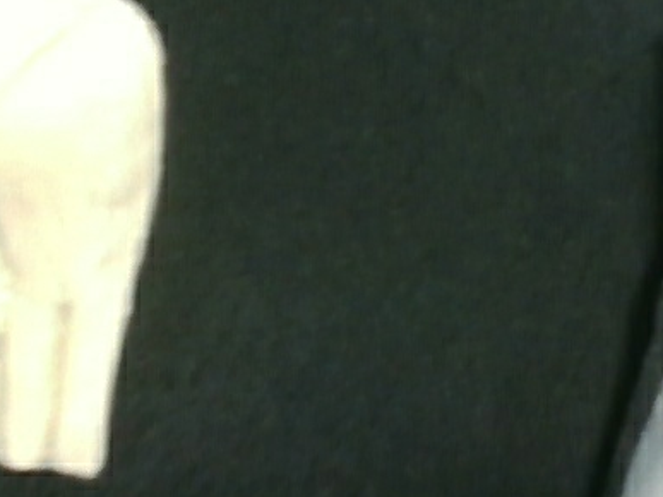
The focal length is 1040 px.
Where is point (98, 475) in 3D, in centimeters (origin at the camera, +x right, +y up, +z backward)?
(-3.8, -3.7, -17.4)

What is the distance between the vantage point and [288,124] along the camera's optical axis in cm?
17.4

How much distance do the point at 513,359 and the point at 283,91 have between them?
5.8cm

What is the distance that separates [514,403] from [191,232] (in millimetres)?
61

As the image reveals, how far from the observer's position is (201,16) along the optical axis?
0.175 m

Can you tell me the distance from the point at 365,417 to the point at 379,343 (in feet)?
0.041

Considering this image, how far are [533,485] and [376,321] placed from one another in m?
0.038

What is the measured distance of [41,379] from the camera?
0.549 feet

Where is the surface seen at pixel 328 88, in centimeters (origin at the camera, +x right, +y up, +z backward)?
(-0.1, 2.7, -17.4)

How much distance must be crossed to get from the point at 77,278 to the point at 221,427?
0.035m

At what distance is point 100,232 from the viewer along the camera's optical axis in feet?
0.513

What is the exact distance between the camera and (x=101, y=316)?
163 millimetres

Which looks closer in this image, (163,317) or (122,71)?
(122,71)

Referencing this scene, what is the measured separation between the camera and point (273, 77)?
6.86 inches

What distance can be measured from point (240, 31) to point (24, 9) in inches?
1.56

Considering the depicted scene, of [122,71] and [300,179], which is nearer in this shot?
[122,71]

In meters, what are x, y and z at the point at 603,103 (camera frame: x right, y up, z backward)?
(0.045, 0.024, -0.171)

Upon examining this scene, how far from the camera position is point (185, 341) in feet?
0.571

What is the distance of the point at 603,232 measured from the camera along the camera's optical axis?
170 millimetres

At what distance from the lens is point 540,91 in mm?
171
